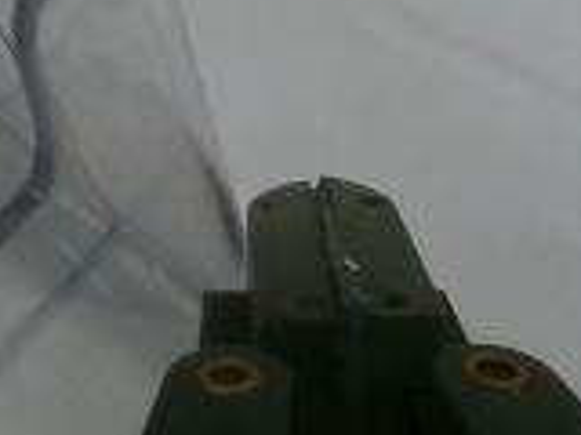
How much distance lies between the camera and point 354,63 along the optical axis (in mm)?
167

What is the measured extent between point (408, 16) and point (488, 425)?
122 millimetres

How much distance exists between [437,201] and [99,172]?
6.9cm

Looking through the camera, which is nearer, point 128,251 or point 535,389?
point 535,389

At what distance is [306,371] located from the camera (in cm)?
7.9

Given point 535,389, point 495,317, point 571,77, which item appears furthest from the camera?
point 571,77

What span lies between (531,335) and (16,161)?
0.357 ft

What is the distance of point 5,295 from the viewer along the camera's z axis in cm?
14.9

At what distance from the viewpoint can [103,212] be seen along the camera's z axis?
16.0 centimetres

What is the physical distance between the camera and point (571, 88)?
159 mm

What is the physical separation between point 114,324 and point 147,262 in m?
0.01

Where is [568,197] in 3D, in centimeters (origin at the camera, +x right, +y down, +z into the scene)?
(5.1, -0.4, 14.9)

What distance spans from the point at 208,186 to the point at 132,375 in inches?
1.66

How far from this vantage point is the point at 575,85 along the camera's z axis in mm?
160

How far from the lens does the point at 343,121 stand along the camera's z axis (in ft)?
0.53

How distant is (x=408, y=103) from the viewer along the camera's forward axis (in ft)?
0.53

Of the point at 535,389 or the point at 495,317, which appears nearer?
the point at 535,389

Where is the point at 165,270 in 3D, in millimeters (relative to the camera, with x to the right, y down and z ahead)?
(-24, 10, 151)

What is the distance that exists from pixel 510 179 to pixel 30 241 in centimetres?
9.5

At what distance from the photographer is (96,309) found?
0.473ft

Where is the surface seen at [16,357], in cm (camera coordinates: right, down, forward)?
(-5.0, 2.5, 14.1)

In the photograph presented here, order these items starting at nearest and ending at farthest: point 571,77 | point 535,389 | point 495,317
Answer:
point 535,389, point 495,317, point 571,77
